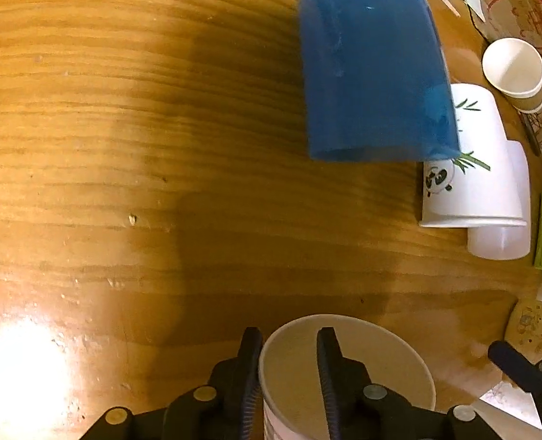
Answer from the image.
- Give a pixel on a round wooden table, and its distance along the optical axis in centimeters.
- <95, 182>, 10.1cm
